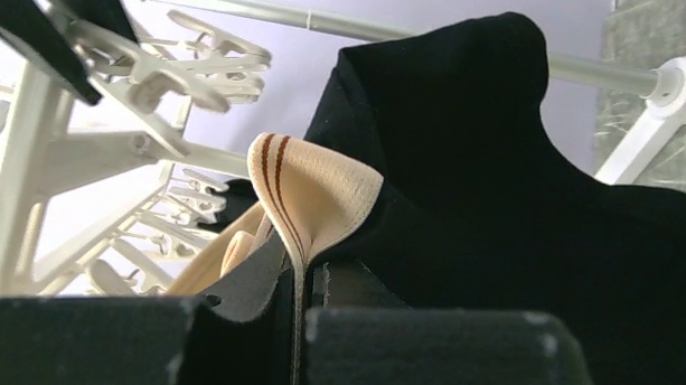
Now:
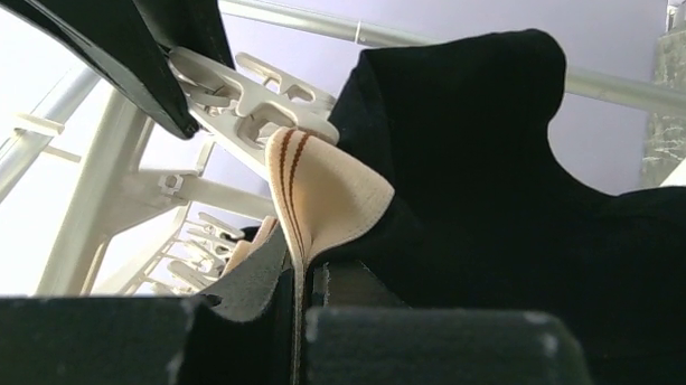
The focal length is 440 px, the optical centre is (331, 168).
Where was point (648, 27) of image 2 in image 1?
[595, 7]
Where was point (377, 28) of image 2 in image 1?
[329, 14]
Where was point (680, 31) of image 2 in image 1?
[624, 11]
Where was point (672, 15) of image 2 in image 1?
out of view
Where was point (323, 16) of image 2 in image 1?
[275, 4]
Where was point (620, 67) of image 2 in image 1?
[571, 47]
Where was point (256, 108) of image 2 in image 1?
moved
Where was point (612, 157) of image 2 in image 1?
[566, 133]
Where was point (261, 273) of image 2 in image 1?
on the gripper
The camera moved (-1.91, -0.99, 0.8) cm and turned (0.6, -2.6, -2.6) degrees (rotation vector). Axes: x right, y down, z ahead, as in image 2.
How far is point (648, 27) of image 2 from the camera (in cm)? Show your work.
Match in image 1: (595, 7)
Lens distortion: small
Without the rotation = (595, 7) rotated by (-0.6, 2.6, 2.6) degrees = (629, 20)
Parallax in x = 629 - 648 = -19 px
Pixels from centre = 629 - 331 = 298 px
Depth = (focal length * move right - pixels from centre * move ahead) / parallax = (440 * (-1.91) - 298 * 0.8) / (-19) = (-840.4 - 238.4) / (-19) = -1078.8 / (-19) = 56.8 cm
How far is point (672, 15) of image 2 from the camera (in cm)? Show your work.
Match in image 1: out of view, so can't triangulate
Estimated depth ≈ 55.3 cm
